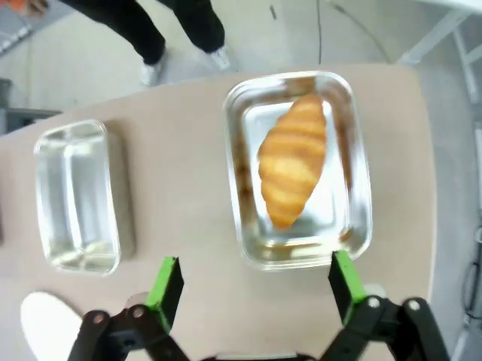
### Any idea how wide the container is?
I'd put it at 13.1 cm.

